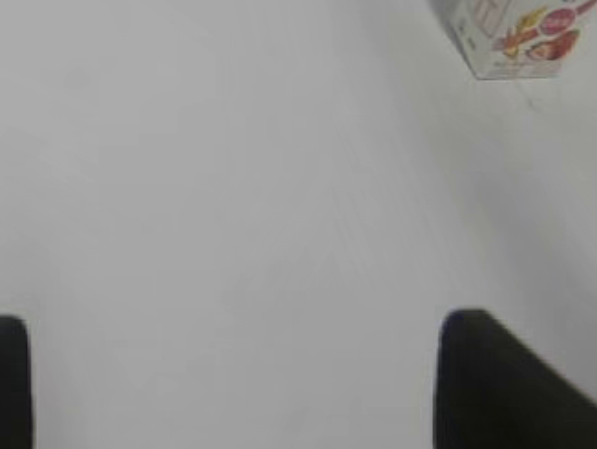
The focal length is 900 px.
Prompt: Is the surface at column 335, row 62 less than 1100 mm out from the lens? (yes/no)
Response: yes

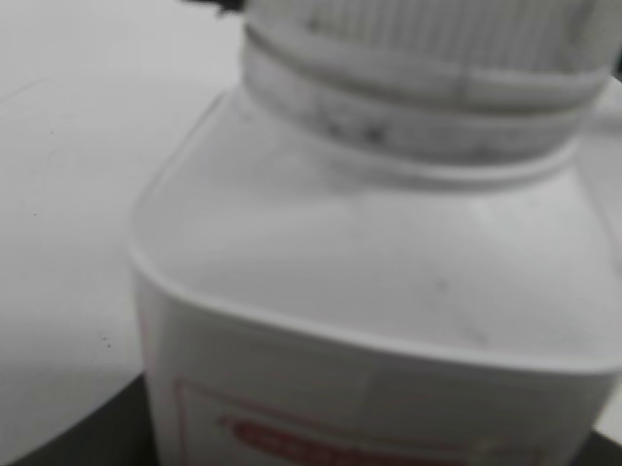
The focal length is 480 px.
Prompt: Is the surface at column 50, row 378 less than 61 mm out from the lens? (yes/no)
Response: no

